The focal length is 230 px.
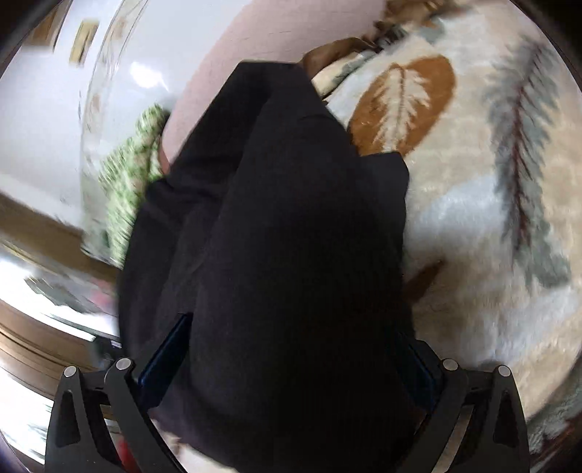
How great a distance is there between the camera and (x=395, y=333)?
0.085 metres

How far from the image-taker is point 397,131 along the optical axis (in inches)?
5.82

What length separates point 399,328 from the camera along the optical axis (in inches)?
3.44

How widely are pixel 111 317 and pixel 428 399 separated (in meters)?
1.362

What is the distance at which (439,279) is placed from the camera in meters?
0.097

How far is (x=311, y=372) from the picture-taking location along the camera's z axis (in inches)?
2.89

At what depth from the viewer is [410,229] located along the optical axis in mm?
121

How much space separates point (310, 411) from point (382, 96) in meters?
0.238

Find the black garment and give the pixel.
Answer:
(276, 255)

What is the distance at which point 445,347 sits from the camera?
0.080 metres

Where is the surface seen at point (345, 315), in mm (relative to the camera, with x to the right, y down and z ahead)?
(23, 32, 86)

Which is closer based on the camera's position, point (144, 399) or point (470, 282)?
point (144, 399)

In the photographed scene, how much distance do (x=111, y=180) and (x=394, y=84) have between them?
37.05 inches

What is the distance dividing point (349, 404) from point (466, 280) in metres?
0.080

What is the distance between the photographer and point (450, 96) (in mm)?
114

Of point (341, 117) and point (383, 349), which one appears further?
point (341, 117)

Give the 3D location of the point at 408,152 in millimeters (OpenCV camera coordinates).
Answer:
(83, -60, 135)

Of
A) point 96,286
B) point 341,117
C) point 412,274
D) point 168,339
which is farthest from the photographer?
point 96,286
